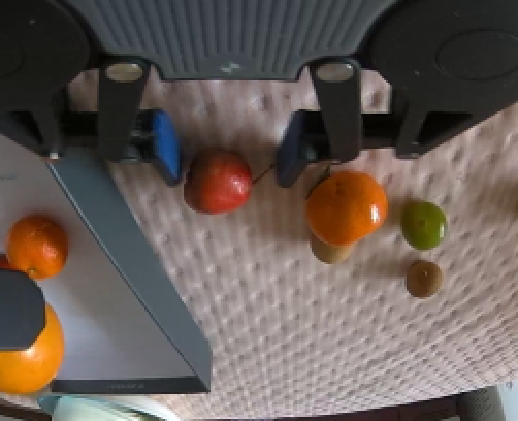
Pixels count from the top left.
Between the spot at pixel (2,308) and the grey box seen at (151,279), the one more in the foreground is the spot at pixel (2,308).
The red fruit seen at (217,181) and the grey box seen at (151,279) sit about 8.1 centimeters from each other.
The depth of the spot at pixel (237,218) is 19.7 centimeters.
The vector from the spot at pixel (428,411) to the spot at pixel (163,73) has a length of 187.0 centimeters.
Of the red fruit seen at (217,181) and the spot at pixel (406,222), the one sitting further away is the spot at pixel (406,222).
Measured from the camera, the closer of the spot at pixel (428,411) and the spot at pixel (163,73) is the spot at pixel (163,73).
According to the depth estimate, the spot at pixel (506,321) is 27.8 centimeters from the camera.
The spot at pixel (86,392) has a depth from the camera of 27.1 centimeters.
